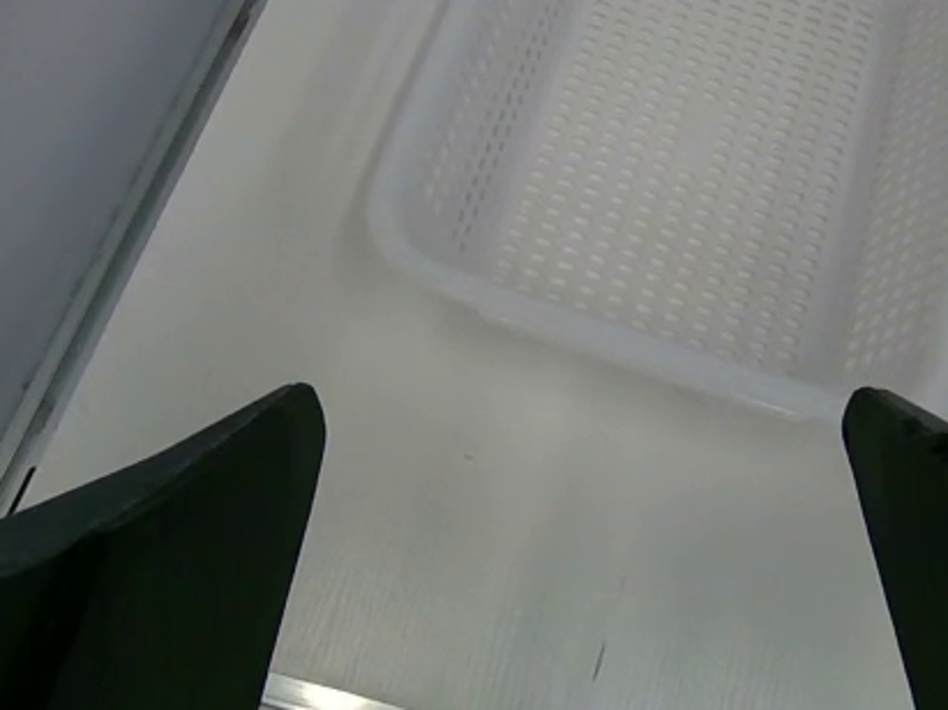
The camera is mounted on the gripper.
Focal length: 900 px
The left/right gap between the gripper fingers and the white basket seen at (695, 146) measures 53 millimetres right.
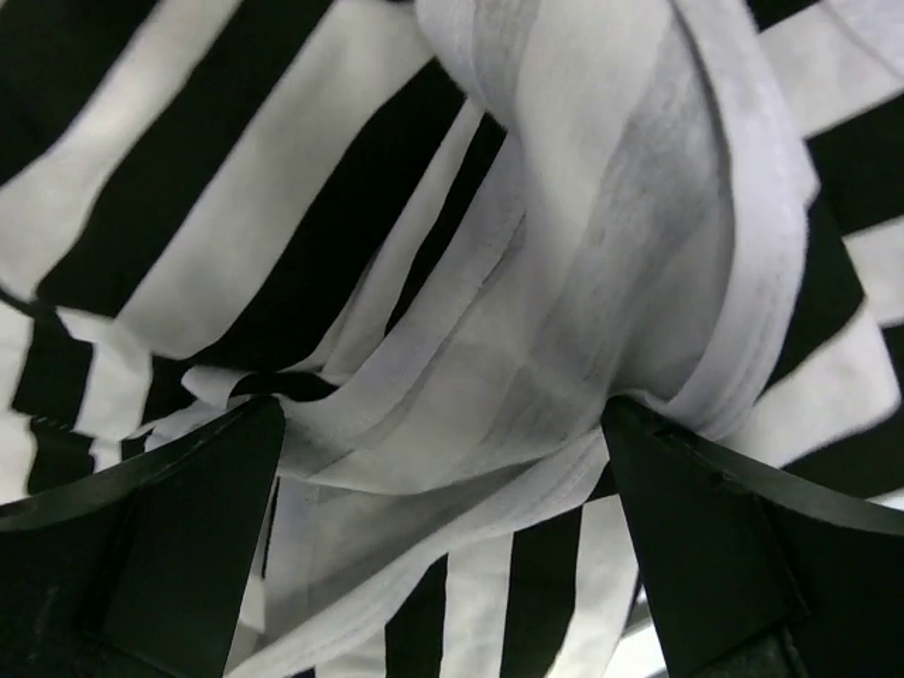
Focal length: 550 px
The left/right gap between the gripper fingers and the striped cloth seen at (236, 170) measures 41 millimetres left.
